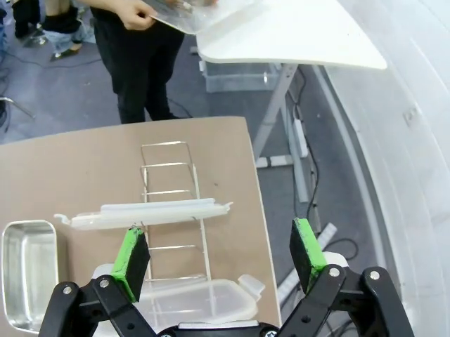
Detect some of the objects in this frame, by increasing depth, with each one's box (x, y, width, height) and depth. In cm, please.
- stainless steel tray: [1, 220, 65, 113], 34.9 cm
- translucent plastic lid: [94, 279, 163, 58], 35.3 cm
- white table: [197, 0, 190, 201], 65.0 cm
- white power strip: [292, 118, 17, 40], 147.9 cm
- clear plastic storage bin: [200, 61, 78, 32], 157.3 cm

